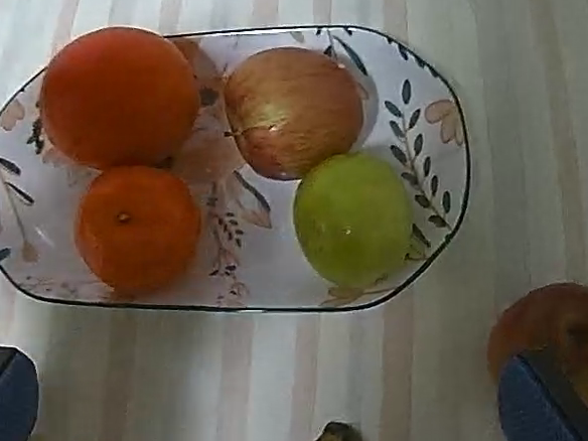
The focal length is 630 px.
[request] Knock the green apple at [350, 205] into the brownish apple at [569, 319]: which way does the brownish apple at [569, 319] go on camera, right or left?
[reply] right
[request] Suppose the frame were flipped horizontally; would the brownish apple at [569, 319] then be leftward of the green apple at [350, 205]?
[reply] yes
